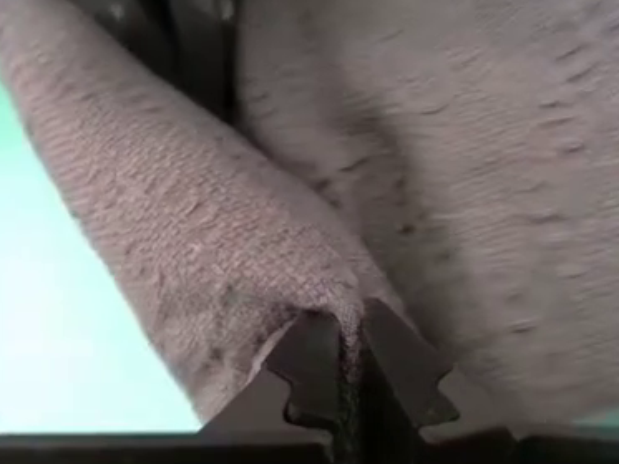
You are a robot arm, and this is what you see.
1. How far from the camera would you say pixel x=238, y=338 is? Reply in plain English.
Along the camera's viewing axis, pixel x=238, y=338 is 10.4 cm out.
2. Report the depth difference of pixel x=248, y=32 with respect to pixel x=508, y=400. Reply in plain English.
Pixel x=248, y=32 sits deeper in the scene than pixel x=508, y=400, by 5.1 cm.
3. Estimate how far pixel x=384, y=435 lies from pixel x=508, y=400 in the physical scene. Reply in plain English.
Measured in 3D, the distance from pixel x=508, y=400 to pixel x=384, y=435 is 4.8 cm.
